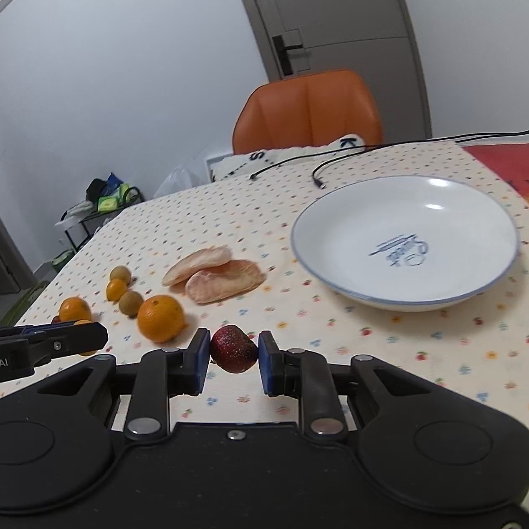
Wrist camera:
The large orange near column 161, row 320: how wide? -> Approximately 0.041 meters.
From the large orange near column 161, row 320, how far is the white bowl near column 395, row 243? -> Approximately 0.225 meters.
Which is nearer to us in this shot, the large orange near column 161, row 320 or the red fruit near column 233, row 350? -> The red fruit.
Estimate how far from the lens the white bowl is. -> Approximately 0.272 meters.
